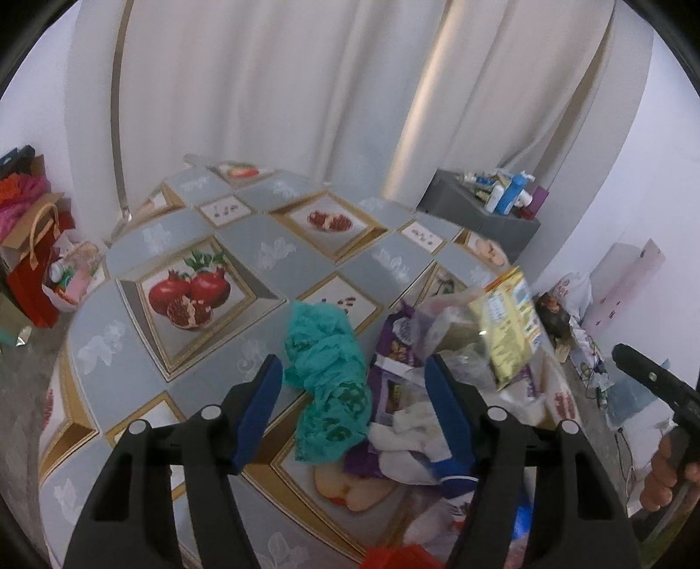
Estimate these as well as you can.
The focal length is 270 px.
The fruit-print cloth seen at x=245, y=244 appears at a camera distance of 28.8 cm.
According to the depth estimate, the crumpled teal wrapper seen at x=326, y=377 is 16.1 cm from the camera.
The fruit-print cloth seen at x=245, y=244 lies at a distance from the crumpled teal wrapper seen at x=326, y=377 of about 19.7 cm.
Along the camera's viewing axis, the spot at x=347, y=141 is 90.7 cm out.
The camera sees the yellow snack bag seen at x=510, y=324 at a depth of 21.3 cm.
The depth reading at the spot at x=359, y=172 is 97.1 cm.
